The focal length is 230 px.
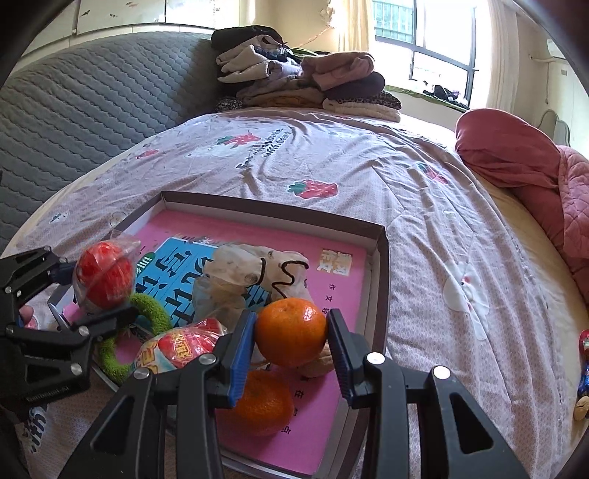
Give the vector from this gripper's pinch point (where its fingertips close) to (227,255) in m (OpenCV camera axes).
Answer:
(-0.047, -0.038, 0.026)

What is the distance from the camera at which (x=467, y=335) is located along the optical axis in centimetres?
14.2

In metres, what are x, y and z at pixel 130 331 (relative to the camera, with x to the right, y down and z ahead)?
(-0.142, 0.064, 0.152)

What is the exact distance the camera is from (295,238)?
0.791 feet

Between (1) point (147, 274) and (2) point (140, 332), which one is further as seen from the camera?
(1) point (147, 274)

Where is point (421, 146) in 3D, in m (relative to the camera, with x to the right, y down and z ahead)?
(0.366, -0.315, 0.507)

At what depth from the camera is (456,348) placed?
14.1 centimetres

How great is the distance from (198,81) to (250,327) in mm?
1318

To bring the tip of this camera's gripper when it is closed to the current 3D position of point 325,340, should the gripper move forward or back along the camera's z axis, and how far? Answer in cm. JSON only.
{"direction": "back", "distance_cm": 2.2}

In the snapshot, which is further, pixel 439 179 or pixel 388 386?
pixel 439 179

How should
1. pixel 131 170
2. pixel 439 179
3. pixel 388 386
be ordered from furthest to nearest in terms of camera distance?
pixel 131 170, pixel 439 179, pixel 388 386

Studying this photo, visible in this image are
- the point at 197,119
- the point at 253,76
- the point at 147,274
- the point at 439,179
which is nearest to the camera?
the point at 147,274

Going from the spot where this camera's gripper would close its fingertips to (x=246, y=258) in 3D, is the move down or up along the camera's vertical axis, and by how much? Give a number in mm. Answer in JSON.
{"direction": "up", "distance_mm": 36}

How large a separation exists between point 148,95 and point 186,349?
1.070 metres

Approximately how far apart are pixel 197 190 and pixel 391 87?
8.701 feet

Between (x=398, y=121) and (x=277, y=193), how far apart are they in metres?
0.944

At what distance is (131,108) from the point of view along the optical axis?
58.0cm

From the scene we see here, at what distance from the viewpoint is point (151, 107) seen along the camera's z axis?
26.37 inches

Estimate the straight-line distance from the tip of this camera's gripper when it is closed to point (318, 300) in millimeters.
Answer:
58

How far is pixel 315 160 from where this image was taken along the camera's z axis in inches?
15.75

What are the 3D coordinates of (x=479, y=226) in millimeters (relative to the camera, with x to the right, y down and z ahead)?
(299, -50, 267)

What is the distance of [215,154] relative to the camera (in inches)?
16.93

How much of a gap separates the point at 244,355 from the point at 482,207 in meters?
0.435

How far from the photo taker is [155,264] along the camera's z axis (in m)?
0.214

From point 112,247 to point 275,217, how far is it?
6.73 inches

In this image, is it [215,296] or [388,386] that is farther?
[215,296]

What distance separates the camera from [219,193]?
32.5 centimetres
